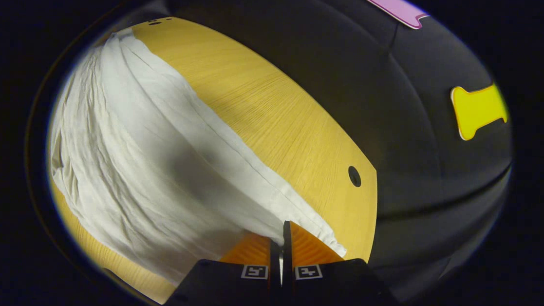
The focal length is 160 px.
1. is the surface at [291, 113] behind the surface at [349, 143] depth-wise
no
2. What's the distance from my viewpoint to the surface at [251, 250], in cm? Answer in a sentence.
Looking through the camera, the surface at [251, 250] is about 8.8 centimetres away.
3. If I drew a straight line from the surface at [349, 143] to the surface at [251, 250], how long would it be, in cm? Answer in a sentence.
Measured point to point, the surface at [349, 143] and the surface at [251, 250] are 38.6 centimetres apart.
4. How far is the surface at [324, 179] from me, looking through this camera, in cm? Answer in a sentence.
The range from the camera to the surface at [324, 179] is 26.5 centimetres.
5. Okay, the surface at [249, 116] versus the surface at [329, 119]: which one's closer to the camera? Answer in a sentence.
Checking the surface at [249, 116] against the surface at [329, 119], the one with less depth is the surface at [249, 116].
